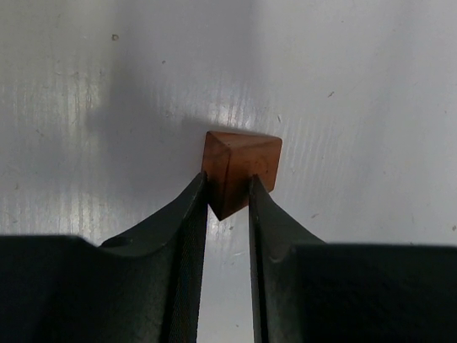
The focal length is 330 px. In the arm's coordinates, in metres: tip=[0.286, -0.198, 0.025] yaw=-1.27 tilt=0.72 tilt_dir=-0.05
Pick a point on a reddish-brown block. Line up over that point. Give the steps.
Reddish-brown block: at (243, 159)
Going straight down, the gripper lands at: (228, 182)
Error right in the picture: about 0.005 m
Error up in the picture: about 0.012 m
Picture right, in the arm's axes = (cos(yaw), sin(yaw)) = (cos(-1.27), sin(-1.27)) = (0.296, -0.955)
Picture up, in the arm's axes = (-sin(yaw), cos(yaw)) = (0.955, 0.296)
Move = error right * picture right + error up * picture up = 0.005 * (0.296, -0.955) + 0.012 * (0.955, 0.296) = (0.013, -0.001) m
New position = tip + move = (0.286, -0.198) + (0.013, -0.001) = (0.299, -0.199) m
Length of the move = sqrt(0.013^2 + (-0.001)^2) = 0.013 m
Lined up before the move (within 0.02 m)? 0.013 < 0.02, so yes
